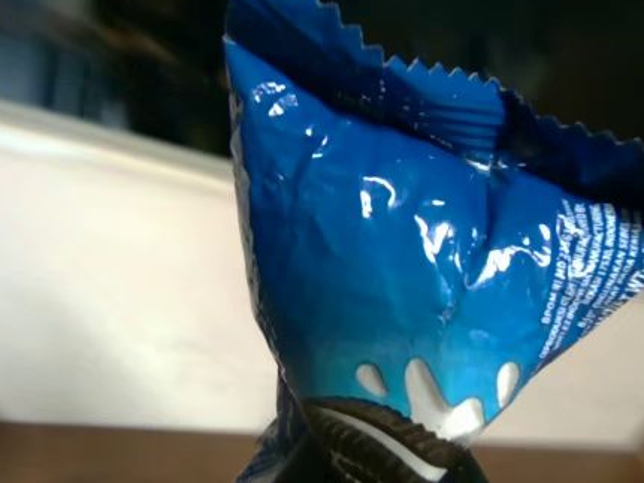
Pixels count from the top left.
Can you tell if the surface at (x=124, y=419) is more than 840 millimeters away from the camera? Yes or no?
no

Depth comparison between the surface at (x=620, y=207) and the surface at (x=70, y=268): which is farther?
the surface at (x=70, y=268)

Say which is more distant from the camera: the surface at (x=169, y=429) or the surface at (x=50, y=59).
the surface at (x=169, y=429)

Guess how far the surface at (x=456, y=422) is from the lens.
65 millimeters

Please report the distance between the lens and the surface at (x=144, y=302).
580 millimeters

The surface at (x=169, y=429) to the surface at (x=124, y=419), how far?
60 millimeters

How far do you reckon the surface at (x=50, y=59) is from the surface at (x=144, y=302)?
273 millimeters

